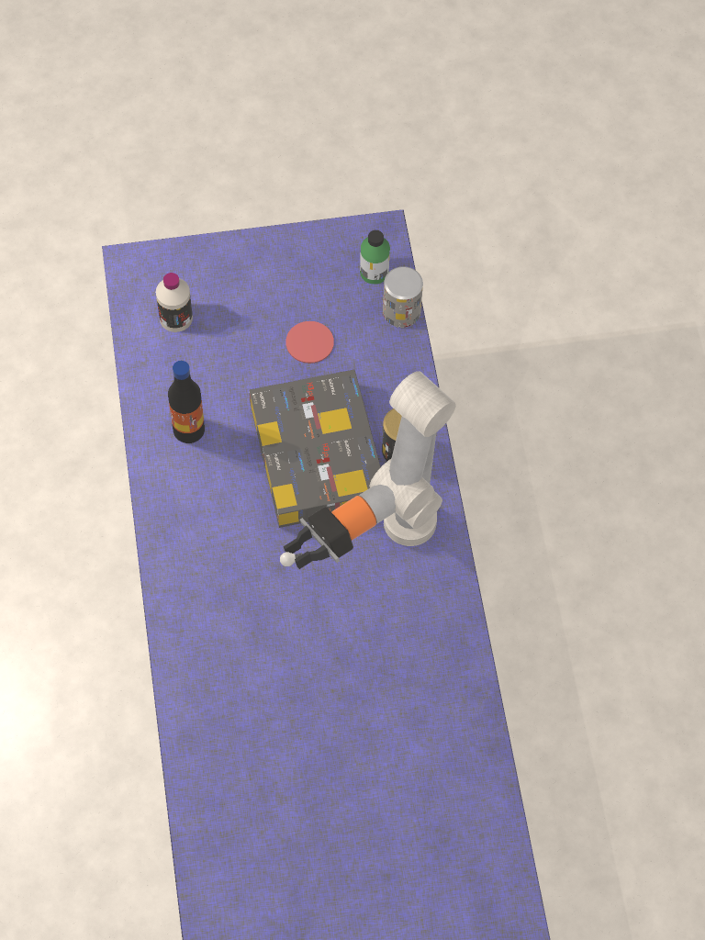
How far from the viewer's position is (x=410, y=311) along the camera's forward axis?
375.9 cm

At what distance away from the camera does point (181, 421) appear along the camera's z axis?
11.858 feet

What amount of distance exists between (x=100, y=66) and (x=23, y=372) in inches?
35.07

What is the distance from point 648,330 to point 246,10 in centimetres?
134.5

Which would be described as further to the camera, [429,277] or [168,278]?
[429,277]

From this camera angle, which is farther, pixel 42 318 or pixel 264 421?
pixel 42 318

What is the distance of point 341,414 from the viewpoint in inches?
143.87

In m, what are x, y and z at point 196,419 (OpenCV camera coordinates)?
(-0.287, -0.092, 3.622)

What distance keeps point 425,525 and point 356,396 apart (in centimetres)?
28.6

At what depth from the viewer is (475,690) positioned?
11.385 feet

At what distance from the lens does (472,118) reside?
4851mm

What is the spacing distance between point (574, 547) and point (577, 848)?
678 mm

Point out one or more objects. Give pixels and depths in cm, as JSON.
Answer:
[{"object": "coaster", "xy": [309, 341], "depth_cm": 378.8}, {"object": "can", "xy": [402, 296], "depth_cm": 371.3}]

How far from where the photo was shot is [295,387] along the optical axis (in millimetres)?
3679

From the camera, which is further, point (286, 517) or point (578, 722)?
point (578, 722)

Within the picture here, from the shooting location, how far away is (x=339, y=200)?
186.39 inches

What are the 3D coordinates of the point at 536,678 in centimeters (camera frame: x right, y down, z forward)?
(39.2, 44.4, 418.0)

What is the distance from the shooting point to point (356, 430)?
363.9 centimetres
